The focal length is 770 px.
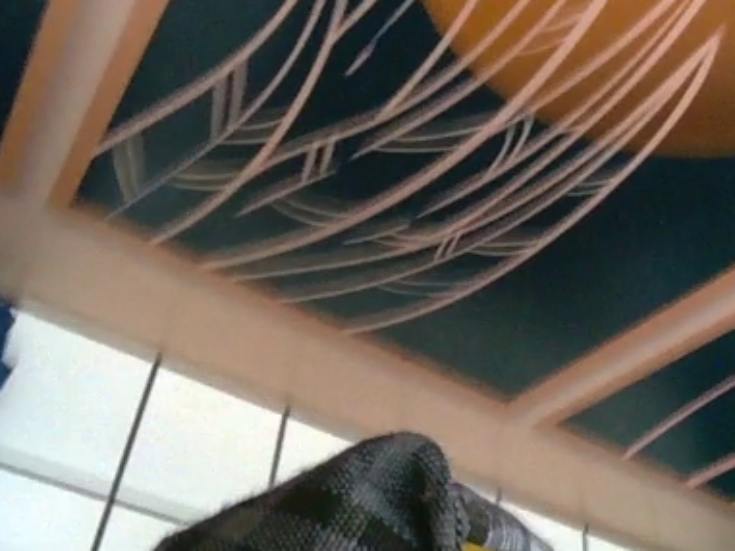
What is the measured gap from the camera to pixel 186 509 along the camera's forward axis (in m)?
0.480

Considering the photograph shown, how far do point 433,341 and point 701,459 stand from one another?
0.244 metres

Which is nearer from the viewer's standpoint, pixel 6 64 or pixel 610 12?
pixel 610 12

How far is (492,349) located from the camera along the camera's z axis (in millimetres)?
479

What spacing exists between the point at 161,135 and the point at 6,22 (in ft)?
0.262

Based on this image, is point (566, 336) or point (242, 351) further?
point (242, 351)

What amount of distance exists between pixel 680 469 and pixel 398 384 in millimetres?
237

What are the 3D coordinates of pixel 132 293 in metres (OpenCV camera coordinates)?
(-0.143, 0.011, 0.468)

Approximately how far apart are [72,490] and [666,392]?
378 mm

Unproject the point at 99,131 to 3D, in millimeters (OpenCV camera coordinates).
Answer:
(-129, -69, 373)

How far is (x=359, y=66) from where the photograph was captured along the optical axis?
0.330 meters

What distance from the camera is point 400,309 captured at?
457mm

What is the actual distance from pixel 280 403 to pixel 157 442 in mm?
95

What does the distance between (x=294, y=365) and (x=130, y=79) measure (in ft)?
0.750

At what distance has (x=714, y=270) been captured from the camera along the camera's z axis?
0.404 metres

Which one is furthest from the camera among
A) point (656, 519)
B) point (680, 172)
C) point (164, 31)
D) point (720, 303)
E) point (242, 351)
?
point (656, 519)

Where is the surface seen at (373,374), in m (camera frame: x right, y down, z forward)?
(0.004, 0.067, 0.512)

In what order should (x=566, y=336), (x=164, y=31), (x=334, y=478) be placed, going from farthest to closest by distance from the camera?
1. (x=566, y=336)
2. (x=164, y=31)
3. (x=334, y=478)

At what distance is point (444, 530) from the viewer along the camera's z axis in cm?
7.5

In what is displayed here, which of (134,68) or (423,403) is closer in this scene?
(134,68)

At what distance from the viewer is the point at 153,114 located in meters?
0.361

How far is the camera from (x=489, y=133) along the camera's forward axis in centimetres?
35.0

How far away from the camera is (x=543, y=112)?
0.339 meters
